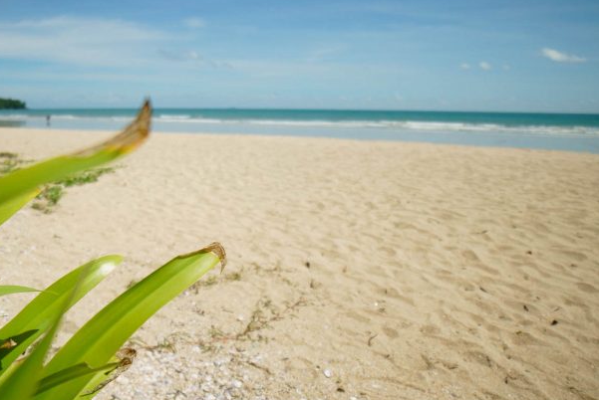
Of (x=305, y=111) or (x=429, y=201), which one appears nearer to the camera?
(x=429, y=201)

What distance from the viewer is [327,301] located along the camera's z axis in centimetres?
341

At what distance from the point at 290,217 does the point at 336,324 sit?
2.61 m

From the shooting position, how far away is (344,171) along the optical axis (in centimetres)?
929

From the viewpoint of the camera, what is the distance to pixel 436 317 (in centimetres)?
338

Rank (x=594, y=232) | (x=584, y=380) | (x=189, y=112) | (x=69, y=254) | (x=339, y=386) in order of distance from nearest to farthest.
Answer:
(x=339, y=386), (x=584, y=380), (x=69, y=254), (x=594, y=232), (x=189, y=112)

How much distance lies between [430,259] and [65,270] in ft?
10.6

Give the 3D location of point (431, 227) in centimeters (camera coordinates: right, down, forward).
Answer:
(137, 28, 552)

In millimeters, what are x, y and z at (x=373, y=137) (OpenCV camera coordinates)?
(2960, -2845, 21070)

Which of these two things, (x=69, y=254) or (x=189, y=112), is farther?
(x=189, y=112)

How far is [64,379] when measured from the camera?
0.61 m

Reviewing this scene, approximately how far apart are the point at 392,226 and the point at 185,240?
7.75ft

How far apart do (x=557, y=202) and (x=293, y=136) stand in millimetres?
12214

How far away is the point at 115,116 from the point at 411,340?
48.1m

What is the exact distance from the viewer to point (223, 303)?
3.14 metres

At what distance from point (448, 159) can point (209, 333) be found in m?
9.89

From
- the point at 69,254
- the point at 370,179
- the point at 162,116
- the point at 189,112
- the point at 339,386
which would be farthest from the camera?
the point at 189,112

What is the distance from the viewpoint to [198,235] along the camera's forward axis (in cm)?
465

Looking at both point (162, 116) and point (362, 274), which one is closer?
point (362, 274)

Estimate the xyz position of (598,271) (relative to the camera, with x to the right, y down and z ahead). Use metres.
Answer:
(2.49, 0.59, 4.66)

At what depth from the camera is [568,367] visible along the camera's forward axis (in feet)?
9.94

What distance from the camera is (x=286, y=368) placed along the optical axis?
8.30ft

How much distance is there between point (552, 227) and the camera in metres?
5.94
